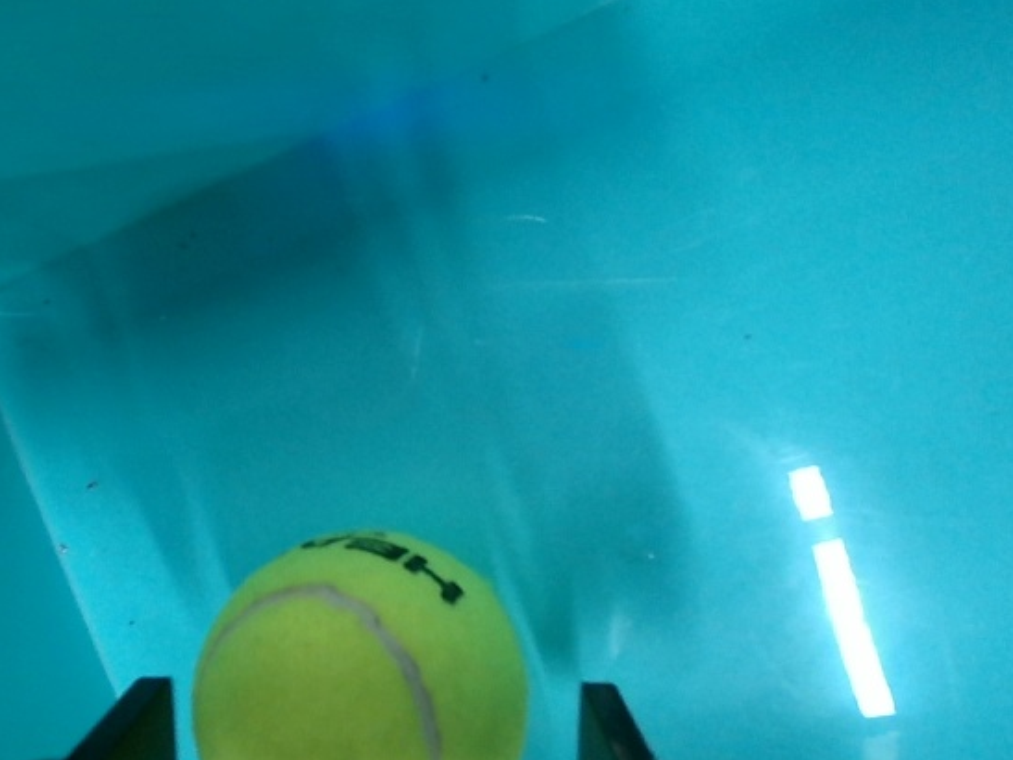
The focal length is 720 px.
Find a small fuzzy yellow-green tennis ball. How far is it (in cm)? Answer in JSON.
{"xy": [362, 688], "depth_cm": 12.0}
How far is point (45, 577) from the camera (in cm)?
18.9
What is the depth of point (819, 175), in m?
0.138
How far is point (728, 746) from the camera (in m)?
0.165
